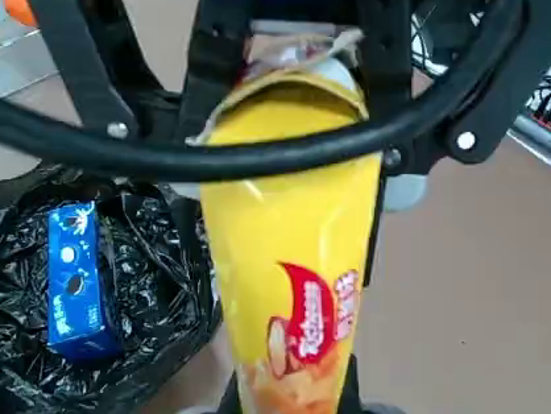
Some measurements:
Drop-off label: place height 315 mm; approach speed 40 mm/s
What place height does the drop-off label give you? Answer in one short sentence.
The place height is 315 mm.
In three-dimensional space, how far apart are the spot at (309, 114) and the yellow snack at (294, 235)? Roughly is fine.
I get 2 cm.
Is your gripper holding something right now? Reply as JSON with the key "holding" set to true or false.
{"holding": true}
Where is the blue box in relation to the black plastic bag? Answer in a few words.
In the black plastic bag
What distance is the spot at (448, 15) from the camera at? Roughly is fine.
The depth is 88 cm.
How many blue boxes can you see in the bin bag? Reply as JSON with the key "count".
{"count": 1}
